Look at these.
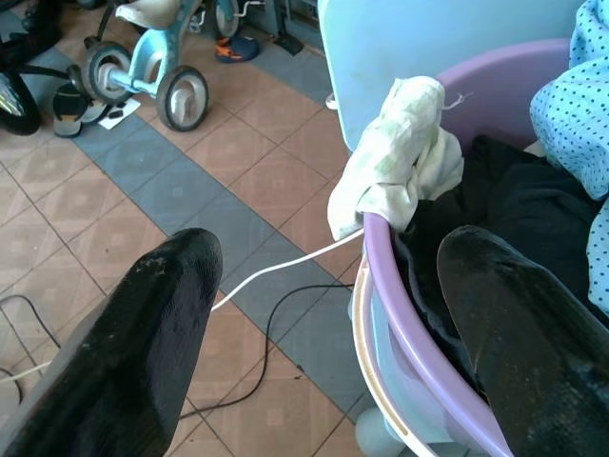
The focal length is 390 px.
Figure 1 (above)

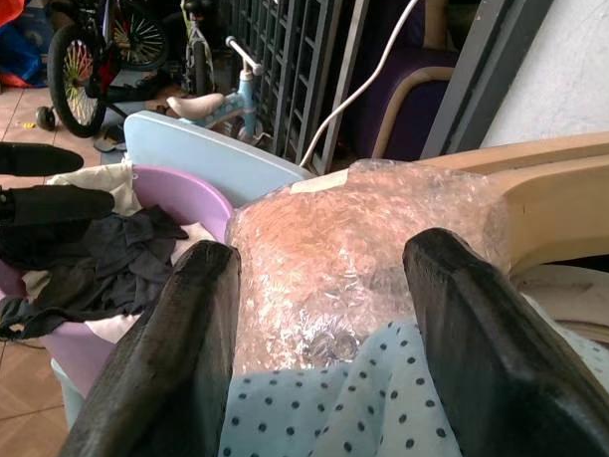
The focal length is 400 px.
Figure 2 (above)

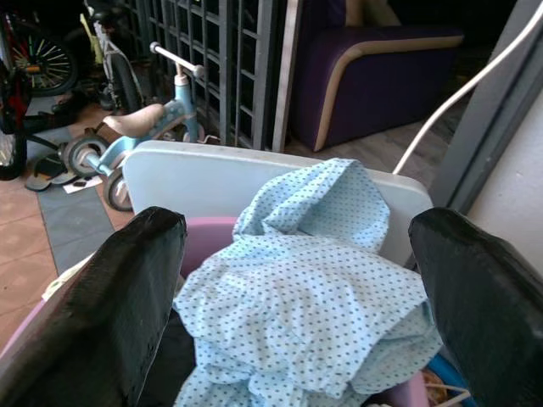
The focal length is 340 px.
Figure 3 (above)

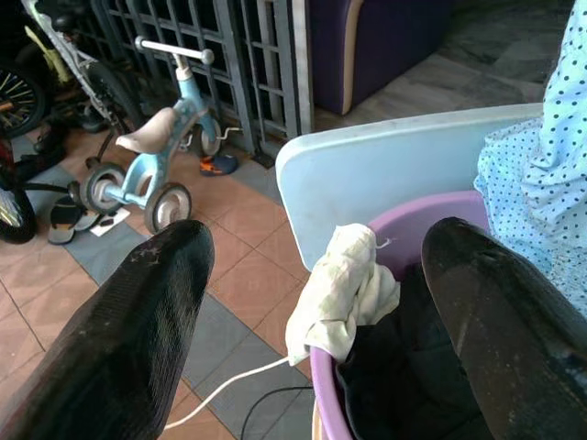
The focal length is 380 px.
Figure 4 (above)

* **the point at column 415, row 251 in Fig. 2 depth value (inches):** 4
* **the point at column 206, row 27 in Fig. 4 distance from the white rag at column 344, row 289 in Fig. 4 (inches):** 47
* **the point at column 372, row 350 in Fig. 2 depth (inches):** 4
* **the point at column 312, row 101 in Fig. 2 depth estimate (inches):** 56
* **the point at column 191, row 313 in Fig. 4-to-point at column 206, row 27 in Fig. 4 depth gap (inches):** 45
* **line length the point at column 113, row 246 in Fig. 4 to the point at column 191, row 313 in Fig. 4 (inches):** 47
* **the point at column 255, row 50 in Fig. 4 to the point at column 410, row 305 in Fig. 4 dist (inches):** 42
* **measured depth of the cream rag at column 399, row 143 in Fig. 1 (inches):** 10
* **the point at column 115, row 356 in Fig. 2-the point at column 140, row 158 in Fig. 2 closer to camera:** point at column 115, row 356 in Fig. 2
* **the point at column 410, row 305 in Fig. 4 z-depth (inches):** 14
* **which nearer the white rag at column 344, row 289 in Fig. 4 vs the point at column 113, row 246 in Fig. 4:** white rag at column 344, row 289 in Fig. 4
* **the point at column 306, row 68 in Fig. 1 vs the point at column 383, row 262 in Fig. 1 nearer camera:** point at column 383, row 262 in Fig. 1
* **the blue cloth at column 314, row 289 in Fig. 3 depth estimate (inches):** 11
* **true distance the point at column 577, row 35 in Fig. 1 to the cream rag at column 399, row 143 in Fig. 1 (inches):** 6
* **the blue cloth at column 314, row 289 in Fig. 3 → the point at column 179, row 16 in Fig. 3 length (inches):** 56
